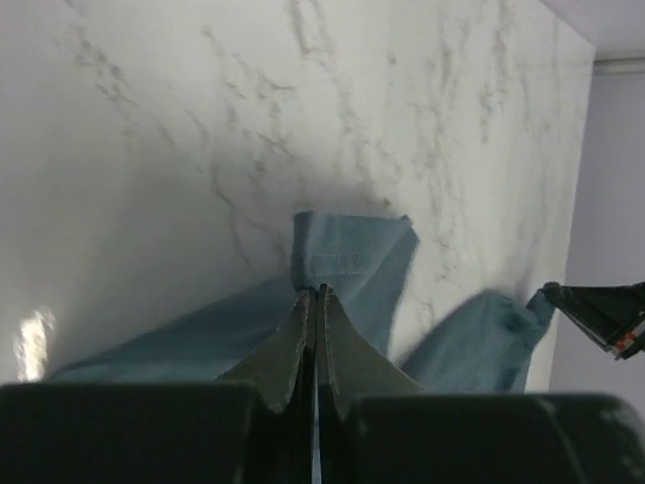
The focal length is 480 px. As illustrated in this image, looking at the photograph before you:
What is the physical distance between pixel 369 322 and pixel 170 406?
0.26 metres

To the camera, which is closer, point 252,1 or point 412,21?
point 252,1

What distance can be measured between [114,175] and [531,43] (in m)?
0.43

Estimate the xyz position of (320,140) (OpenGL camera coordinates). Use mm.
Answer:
(-1, 51, -236)

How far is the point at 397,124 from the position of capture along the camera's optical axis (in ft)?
0.94

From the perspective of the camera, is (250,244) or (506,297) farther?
(506,297)

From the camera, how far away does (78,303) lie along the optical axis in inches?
6.12

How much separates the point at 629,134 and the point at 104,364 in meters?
0.77

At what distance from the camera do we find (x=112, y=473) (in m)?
0.03

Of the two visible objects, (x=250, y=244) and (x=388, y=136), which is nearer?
(x=250, y=244)

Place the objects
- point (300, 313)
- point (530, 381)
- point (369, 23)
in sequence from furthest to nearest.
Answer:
point (530, 381) → point (369, 23) → point (300, 313)

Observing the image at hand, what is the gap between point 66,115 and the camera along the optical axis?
0.14m

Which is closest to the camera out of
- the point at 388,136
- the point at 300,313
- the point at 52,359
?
the point at 300,313

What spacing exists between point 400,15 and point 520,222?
306mm

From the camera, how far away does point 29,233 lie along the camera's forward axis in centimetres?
14.1

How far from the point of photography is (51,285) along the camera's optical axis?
0.15 m

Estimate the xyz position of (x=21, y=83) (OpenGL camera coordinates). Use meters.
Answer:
(-0.086, 0.045, -0.133)

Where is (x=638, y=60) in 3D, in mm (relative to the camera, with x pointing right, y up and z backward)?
(441, 254, -655)

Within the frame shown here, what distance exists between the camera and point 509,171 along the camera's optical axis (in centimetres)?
45.7

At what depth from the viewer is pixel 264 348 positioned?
0.09 metres

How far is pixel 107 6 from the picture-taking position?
0.484 feet

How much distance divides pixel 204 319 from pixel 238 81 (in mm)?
98

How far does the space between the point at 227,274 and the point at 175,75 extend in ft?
0.27
